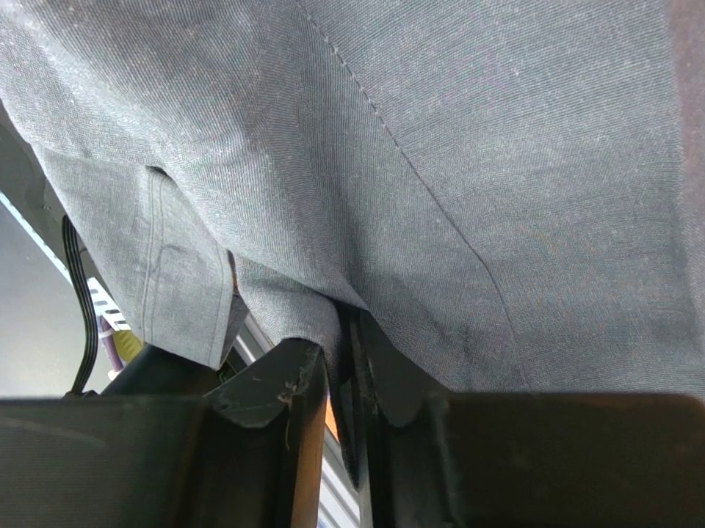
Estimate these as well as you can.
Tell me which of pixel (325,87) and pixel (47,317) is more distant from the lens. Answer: pixel (47,317)
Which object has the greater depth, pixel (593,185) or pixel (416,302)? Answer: pixel (416,302)
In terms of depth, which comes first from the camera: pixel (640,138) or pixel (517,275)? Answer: pixel (640,138)
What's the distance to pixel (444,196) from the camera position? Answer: about 6.0 in
